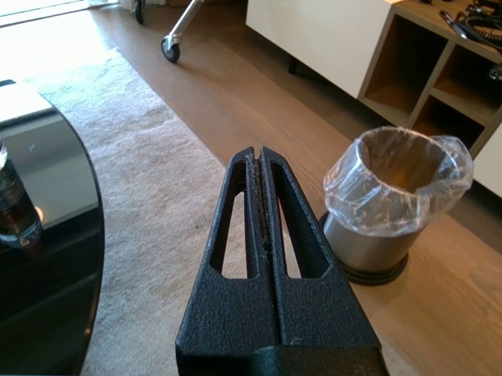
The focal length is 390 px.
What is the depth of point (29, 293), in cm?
38.0
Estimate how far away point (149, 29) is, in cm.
173.4
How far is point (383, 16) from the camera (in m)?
1.046
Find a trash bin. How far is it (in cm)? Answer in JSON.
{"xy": [394, 199], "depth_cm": 68.4}
